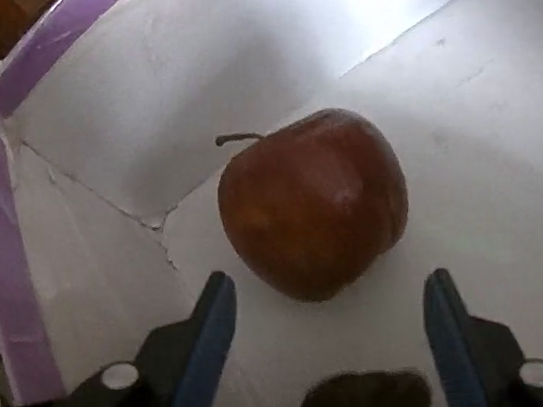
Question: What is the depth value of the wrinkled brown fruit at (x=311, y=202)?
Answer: 14.0 cm

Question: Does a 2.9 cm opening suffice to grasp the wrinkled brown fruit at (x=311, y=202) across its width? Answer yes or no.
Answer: no

